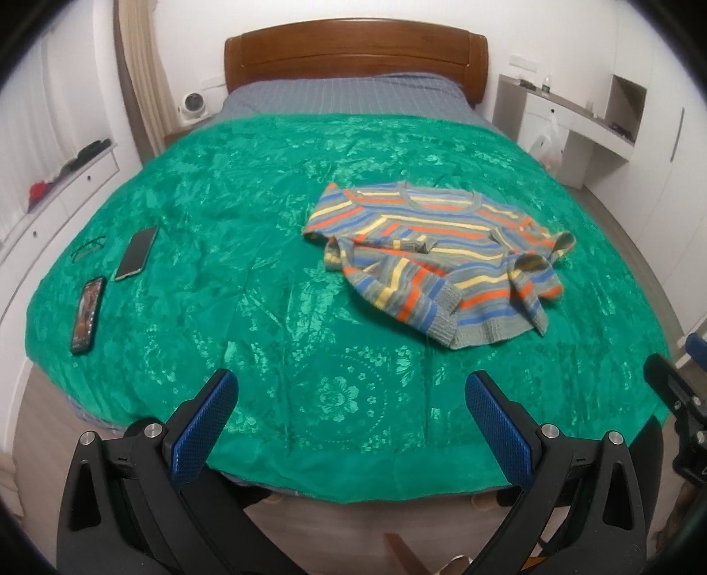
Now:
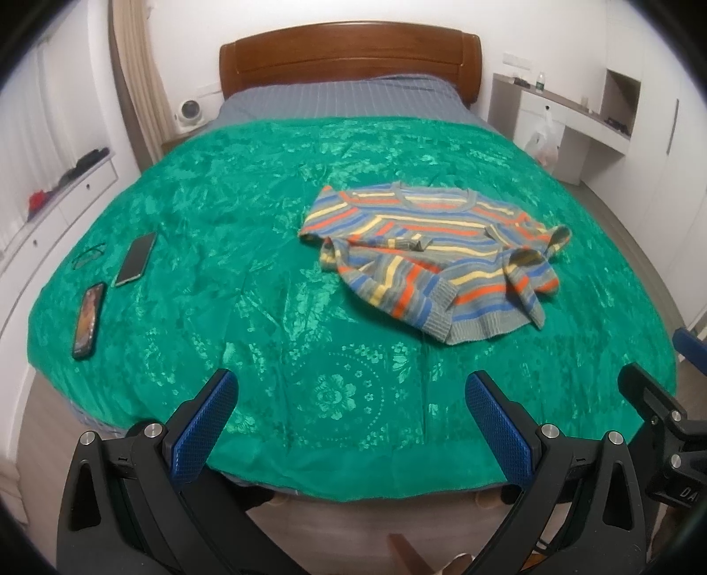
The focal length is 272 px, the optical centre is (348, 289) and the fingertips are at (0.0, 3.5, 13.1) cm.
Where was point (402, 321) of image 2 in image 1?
[407, 325]
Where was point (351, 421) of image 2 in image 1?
[353, 423]
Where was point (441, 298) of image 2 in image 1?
[446, 302]
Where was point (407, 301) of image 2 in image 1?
[412, 305]
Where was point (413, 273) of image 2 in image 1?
[419, 276]
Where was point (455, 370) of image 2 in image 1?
[458, 375]
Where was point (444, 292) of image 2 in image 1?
[449, 296]
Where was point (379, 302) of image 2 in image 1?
[385, 305]
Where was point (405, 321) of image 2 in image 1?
[410, 324]
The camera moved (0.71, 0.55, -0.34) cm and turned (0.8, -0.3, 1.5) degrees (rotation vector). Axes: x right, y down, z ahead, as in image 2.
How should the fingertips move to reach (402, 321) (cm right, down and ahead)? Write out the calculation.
In image 1: (407, 325)
Lens distortion: small
Corrected for the turn = (407, 325) rotated by (-0.8, 0.3, -1.5) degrees = (410, 327)
Shift in x = 410 - 402 = 8 px, too small to triangulate
Depth by eye: about 31.0 cm
Right of the camera = (x - centre x) * depth / focal length = (402 - 348) * 31.0 / 272 = 6.2 cm
Down from the camera = (y - centre y) * depth / focal length = (321 - 289) * 31.0 / 272 = 3.6 cm
Offset = (right, down, depth) - fingertips = (6.2, 3.6, 31.0) - (0.0, 3.5, 13.1) = (6.2, 0.1, 17.9) cm
Would the fingertips close on that exact spot? no
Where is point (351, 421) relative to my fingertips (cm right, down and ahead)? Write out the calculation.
In image 1: (353, 423)
Lens distortion: small
Corrected for the turn = (353, 423) rotated by (-0.8, 0.3, -1.5) degrees = (358, 428)
Shift in x = 358 - 351 = 7 px, too small to triangulate
Depth by eye: about 24.7 cm
Right of the camera: about 0.2 cm
Down from the camera: about 13.0 cm
Offset = (right, down, depth) - fingertips = (0.2, 13.0, 24.7) - (0.0, 3.5, 13.1) = (0.2, 9.5, 11.6) cm
Would the fingertips close on that exact spot? no
